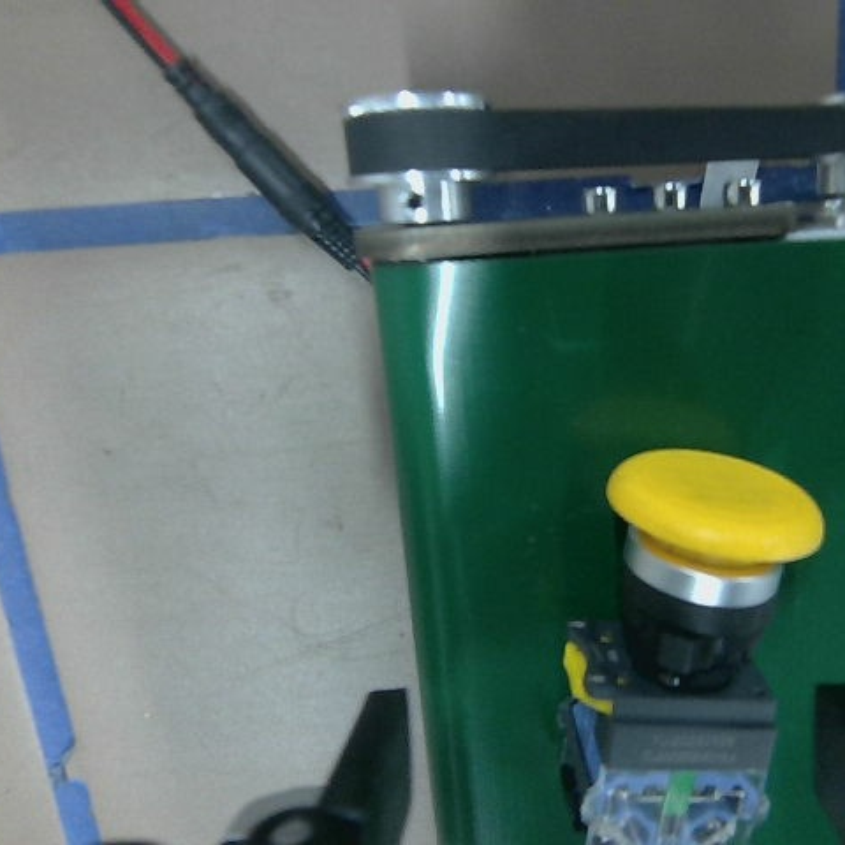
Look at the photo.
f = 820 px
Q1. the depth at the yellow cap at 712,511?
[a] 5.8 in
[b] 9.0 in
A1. [a] 5.8 in

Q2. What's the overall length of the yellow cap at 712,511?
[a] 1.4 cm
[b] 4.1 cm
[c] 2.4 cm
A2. [b] 4.1 cm

